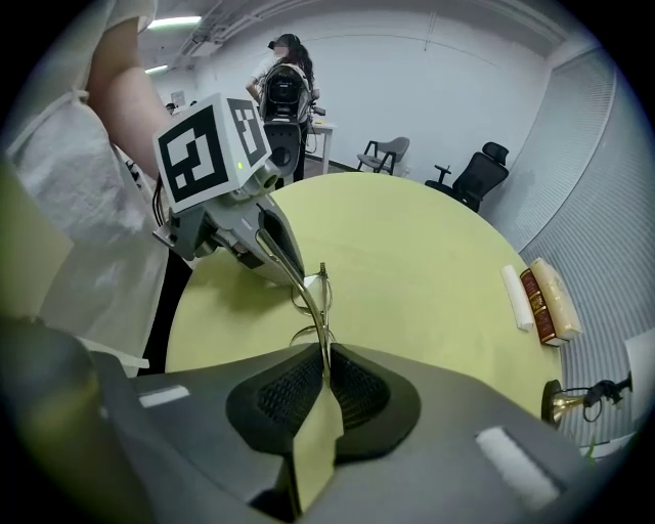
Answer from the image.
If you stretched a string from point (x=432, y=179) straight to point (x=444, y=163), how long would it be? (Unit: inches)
My estimate is 10.8 inches.

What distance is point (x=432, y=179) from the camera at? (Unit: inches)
I'd estimate 66.7 inches.

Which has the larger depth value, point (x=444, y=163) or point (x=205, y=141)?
The more distant is point (x=444, y=163).

